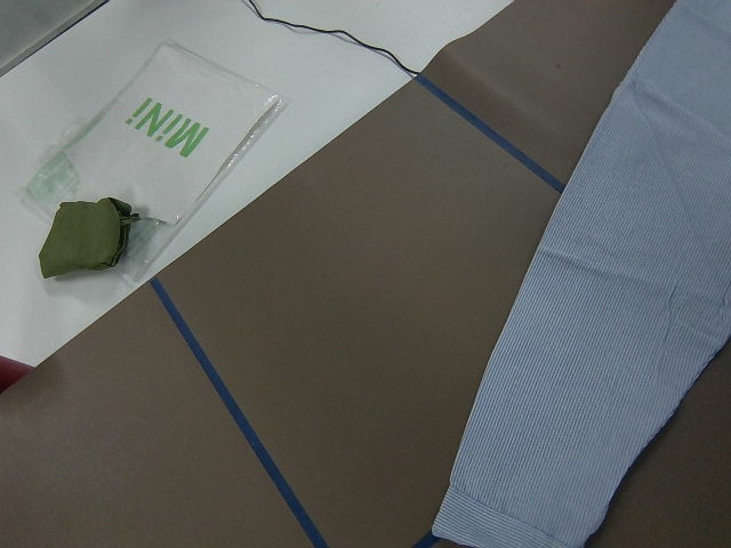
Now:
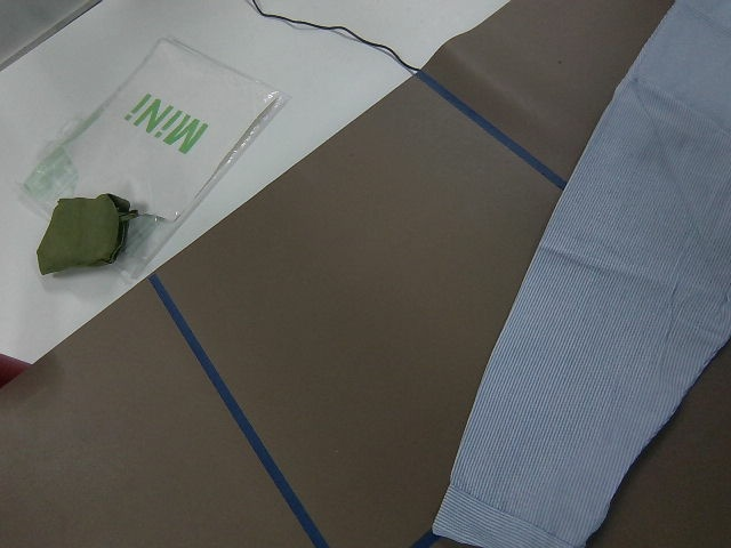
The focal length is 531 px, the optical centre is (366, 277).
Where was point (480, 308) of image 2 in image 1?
[479, 311]
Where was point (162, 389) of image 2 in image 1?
[164, 392]
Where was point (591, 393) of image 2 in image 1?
[589, 395]
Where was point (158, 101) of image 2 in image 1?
[159, 105]
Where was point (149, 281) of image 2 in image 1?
[150, 284]
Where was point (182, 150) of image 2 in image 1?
[182, 153]
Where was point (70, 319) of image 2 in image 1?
[72, 322]
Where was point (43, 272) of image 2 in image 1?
[45, 275]
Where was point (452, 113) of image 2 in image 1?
[451, 116]
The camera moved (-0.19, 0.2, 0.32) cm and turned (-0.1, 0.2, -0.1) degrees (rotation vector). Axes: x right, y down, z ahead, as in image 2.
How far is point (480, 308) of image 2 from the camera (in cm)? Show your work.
Same point in image 1: (479, 311)
Lens distortion: small
With the camera's turn undone = (479, 311) rotated by (0.1, -0.2, 0.1) degrees = (477, 310)
Shift in x = 477 - 480 = -3 px, too small to triangulate
Estimated depth: about 51.3 cm
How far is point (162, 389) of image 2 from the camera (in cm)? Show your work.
Same point in image 1: (164, 392)
Lens distortion: small
With the camera's turn undone = (164, 392) rotated by (0.1, -0.2, 0.1) degrees = (162, 391)
Shift in y = 391 - 389 = 2 px, too small to triangulate
Estimated depth: about 54.5 cm
